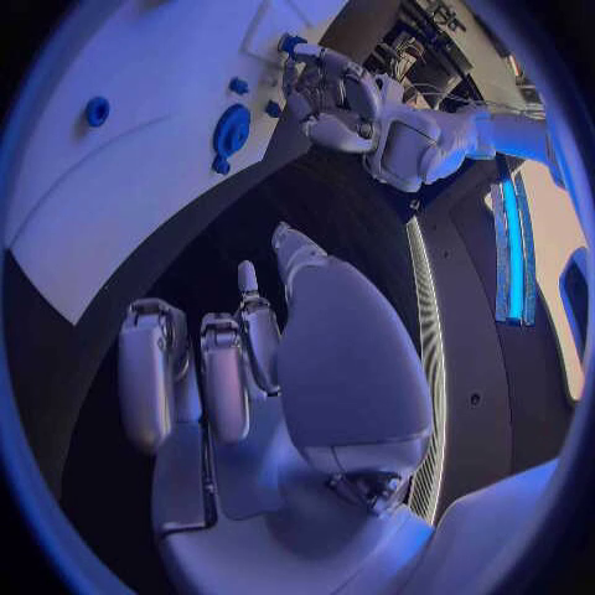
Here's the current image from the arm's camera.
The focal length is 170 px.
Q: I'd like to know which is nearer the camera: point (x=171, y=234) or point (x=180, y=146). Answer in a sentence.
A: It looks like point (x=180, y=146) is nearer.
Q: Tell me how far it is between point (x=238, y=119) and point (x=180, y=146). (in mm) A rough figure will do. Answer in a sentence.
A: It's about 78 millimeters.
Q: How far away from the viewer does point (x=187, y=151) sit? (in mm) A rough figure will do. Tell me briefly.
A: About 139 millimeters.
